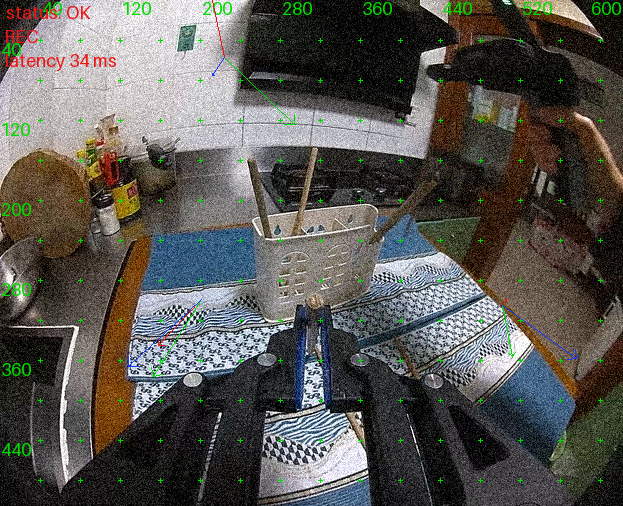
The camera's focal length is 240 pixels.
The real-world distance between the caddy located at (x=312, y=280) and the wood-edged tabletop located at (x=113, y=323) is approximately 344 millimeters.
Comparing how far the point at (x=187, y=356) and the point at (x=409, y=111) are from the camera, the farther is the point at (x=409, y=111).
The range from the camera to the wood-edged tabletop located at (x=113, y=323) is 281 millimeters.
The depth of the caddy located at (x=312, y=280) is 323 millimeters.
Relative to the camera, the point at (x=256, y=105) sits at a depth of 890 millimeters.
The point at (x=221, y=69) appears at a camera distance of 733 millimeters.
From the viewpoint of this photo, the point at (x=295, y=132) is 1032 millimeters away.
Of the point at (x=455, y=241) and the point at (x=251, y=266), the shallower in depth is the point at (x=251, y=266).
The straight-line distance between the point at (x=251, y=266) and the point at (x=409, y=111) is 1214 millimeters.
